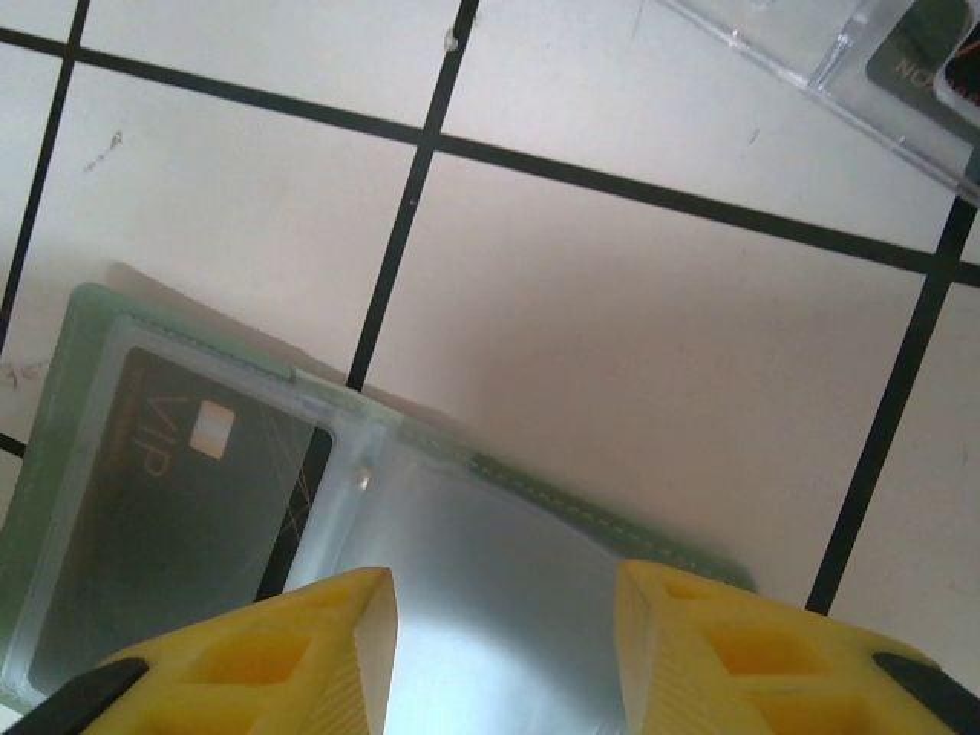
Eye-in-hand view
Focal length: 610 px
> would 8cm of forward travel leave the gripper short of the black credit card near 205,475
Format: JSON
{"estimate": false}
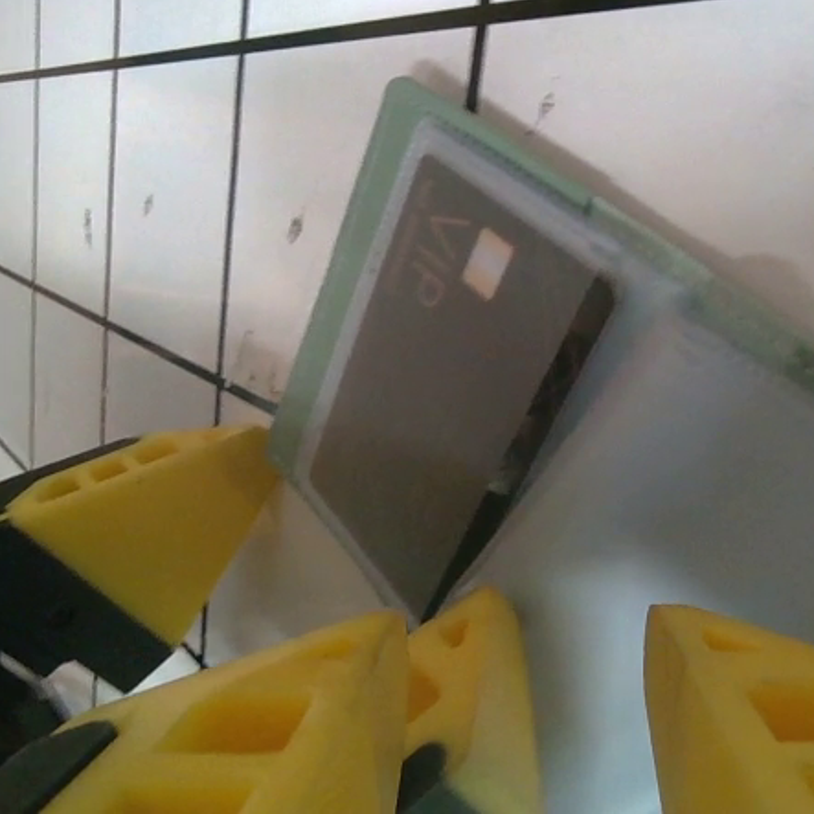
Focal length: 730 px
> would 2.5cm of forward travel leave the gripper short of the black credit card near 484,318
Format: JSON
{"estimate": true}
